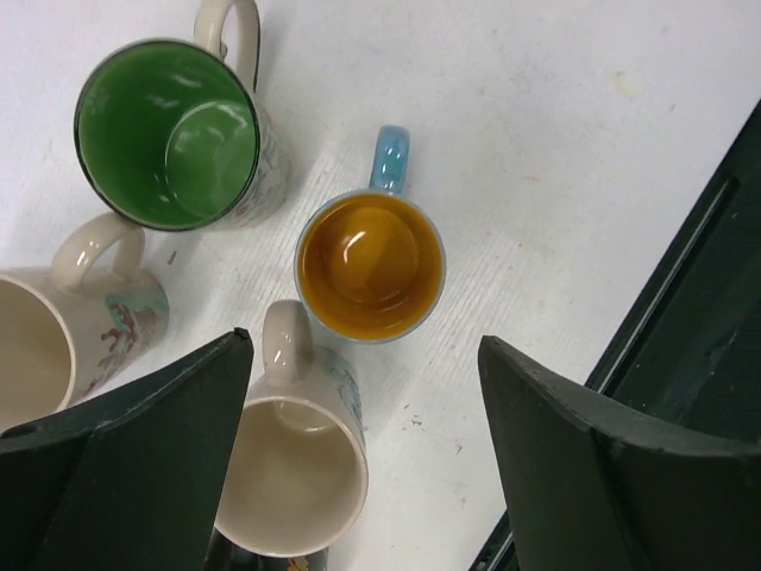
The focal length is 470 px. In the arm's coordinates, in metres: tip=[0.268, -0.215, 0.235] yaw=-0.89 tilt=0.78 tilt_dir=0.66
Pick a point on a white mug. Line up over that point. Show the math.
White mug: pixel (77, 321)
Where the gripper would land: (370, 282)
Offset right in the picture: about -0.154 m
Offset up in the picture: about -0.010 m
Picture right, in the arm's axes = (cos(yaw), sin(yaw)) = (cos(-0.89), sin(-0.89)) = (0.629, -0.777)
Picture up, in the arm's axes = (-sin(yaw), cos(yaw)) = (0.777, 0.629)
Move = offset right * picture right + offset up * picture up = -0.154 * (0.629, -0.777) + (-0.010) * (0.777, 0.629) = (-0.105, 0.113) m
Target = tip + move = (0.268, -0.215) + (-0.105, 0.113) = (0.163, -0.102) m
Distance to move = sqrt((-0.105)^2 + 0.113^2) = 0.154 m
Already lined up (within 0.02 m)? 0.154 >= 0.02, so no
